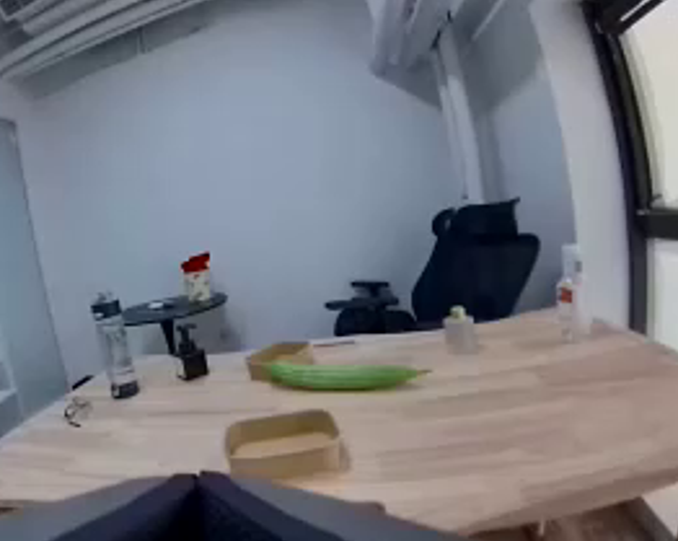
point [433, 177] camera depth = 2.53 meters
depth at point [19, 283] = 2.13 meters
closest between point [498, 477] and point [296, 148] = point [498, 477]
